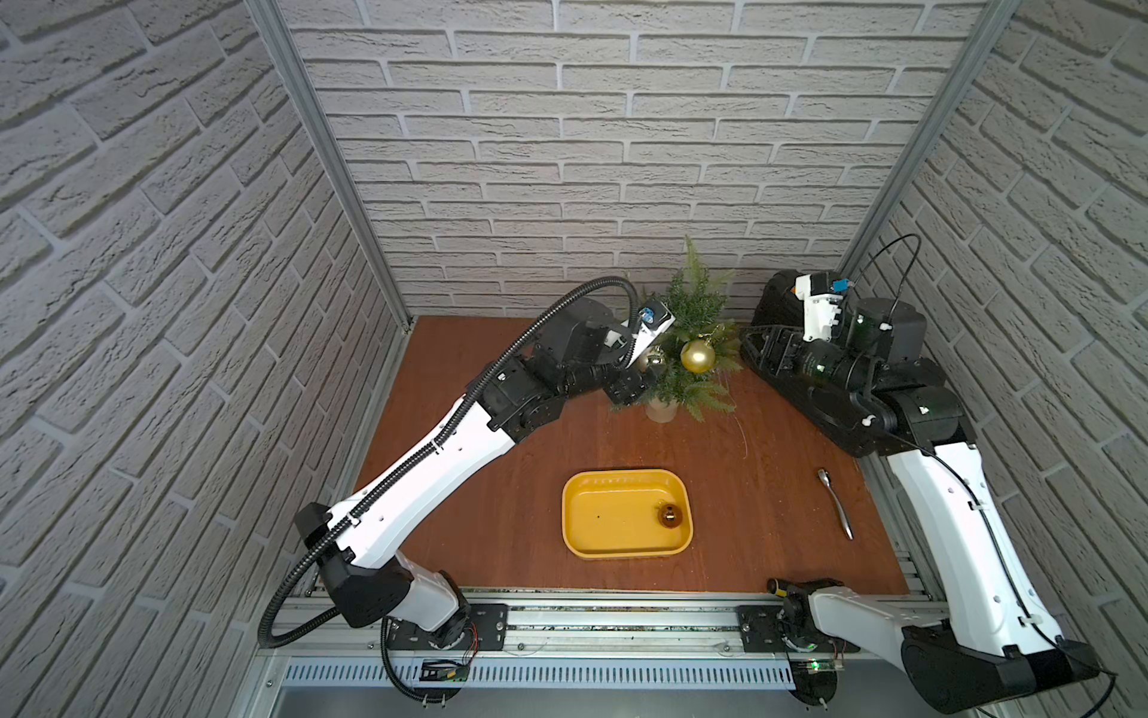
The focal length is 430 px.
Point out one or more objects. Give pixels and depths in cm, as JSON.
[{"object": "metal spoon", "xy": [824, 475], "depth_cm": 92.1}, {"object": "white tree pot", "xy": [658, 413], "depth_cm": 100.3}]
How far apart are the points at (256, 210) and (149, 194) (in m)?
0.183
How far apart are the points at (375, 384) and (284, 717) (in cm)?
67.5
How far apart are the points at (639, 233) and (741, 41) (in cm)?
41.8
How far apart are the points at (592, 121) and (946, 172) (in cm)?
68.6
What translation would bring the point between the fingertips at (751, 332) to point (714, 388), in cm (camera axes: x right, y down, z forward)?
-1.1, 9.4, 16.1
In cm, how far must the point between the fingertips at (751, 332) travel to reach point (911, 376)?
22.8
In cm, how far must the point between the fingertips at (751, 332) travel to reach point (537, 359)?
36.4
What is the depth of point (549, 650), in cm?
74.4
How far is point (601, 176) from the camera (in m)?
0.949
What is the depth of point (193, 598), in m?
0.608
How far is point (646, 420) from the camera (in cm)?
102.7
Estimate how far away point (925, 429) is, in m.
0.431
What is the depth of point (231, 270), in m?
0.654
